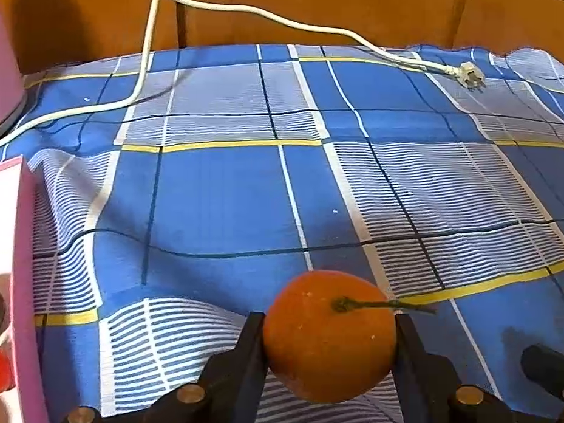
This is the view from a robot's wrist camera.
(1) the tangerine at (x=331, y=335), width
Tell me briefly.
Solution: Around 1.5in across.
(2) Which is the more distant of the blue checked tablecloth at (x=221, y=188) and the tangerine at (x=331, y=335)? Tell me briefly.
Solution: Probably the blue checked tablecloth.
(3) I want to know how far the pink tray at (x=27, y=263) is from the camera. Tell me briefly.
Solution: Its depth is about 6.6in.
